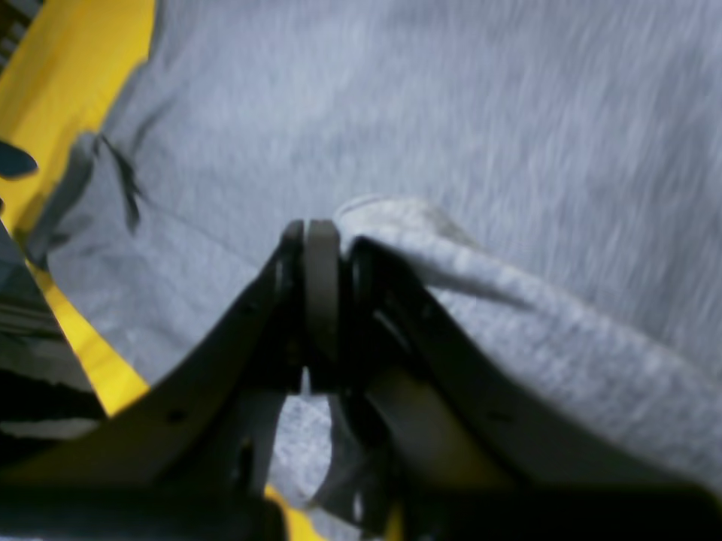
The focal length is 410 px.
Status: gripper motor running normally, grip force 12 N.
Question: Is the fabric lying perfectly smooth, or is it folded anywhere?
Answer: Part of the fabric is folded and bunched up near the gripper.

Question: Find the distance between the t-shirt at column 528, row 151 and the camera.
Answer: 9.1 inches

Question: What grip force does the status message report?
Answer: 12 N

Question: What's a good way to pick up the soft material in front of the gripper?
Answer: Pinch a raised fold and lift gently.

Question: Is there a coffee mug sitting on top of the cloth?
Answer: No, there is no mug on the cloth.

